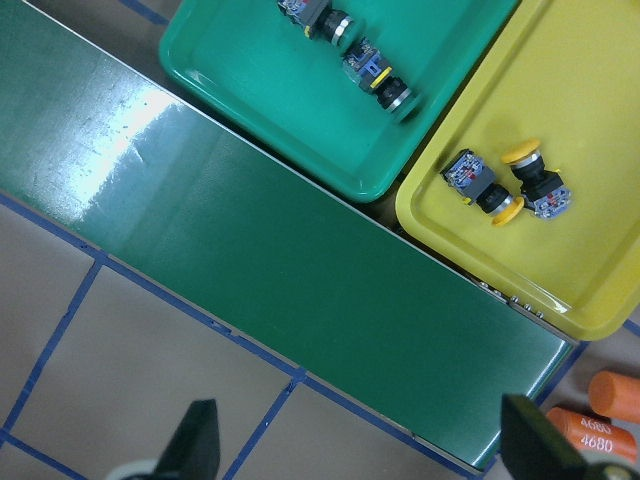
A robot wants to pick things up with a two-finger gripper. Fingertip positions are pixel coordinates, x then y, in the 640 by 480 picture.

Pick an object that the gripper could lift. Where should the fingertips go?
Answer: [[496, 142], [505, 230]]

